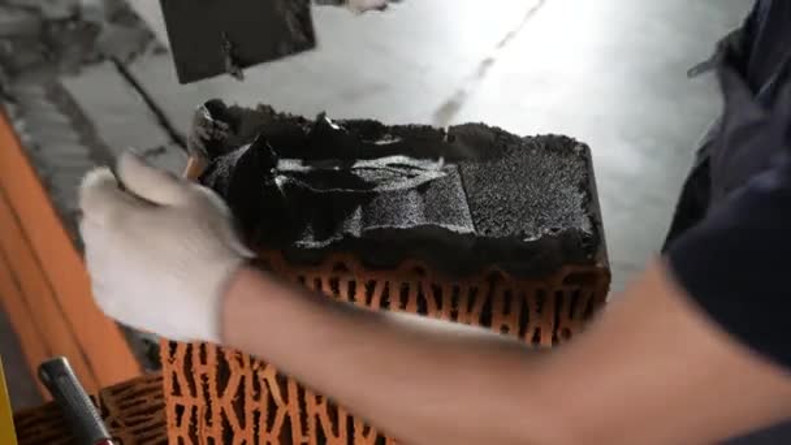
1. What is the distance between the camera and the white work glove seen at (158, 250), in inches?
44 inches
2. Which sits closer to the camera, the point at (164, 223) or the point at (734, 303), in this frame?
The point at (734, 303)
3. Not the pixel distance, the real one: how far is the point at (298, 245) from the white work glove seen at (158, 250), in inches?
5 inches
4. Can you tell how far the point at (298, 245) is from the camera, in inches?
47 inches
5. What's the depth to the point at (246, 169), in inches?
49 inches
